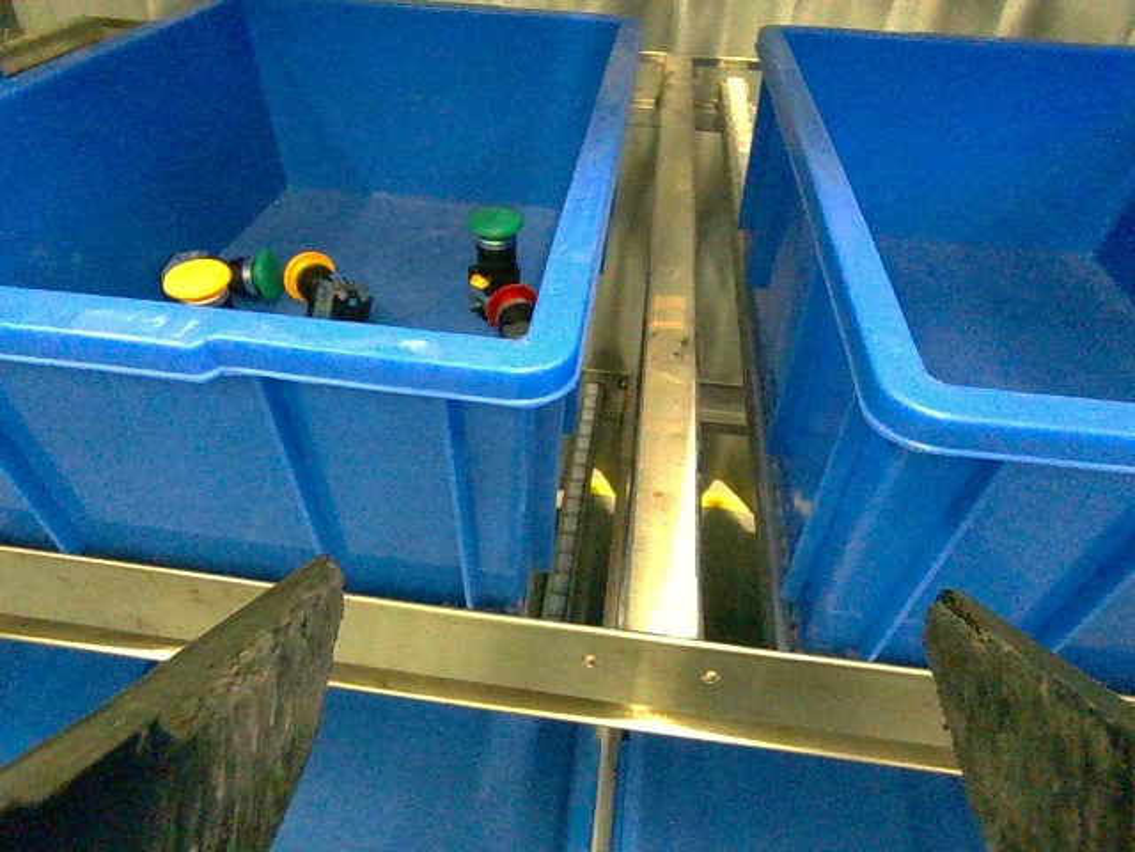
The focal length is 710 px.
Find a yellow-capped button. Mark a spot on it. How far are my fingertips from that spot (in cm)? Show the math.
Where the fingertips would meet: at (628, 584), depth ~ 10.2 cm
Yellow-capped button: at (197, 277), depth ~ 47.8 cm
Ahead = object depth - fingertip depth = 47.8 - 10.2 = 37.6 cm
Right of the fingertips ~ -26.0 cm
Down from the fingertips ~ -12.9 cm
Total distance = sqrt(ahead**2 + right**2 + down**2) = sqrt(37.6**2 + (-26.0)**2 + (-12.9)**2) = 47.5 cm
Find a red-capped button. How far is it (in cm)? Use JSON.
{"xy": [511, 307], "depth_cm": 51.6}
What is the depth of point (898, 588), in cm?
28.1
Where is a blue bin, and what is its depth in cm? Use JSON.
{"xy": [357, 364], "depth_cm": 22.5}
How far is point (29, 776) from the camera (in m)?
0.060
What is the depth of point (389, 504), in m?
0.296
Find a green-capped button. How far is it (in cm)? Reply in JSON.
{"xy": [493, 229], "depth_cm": 54.6}
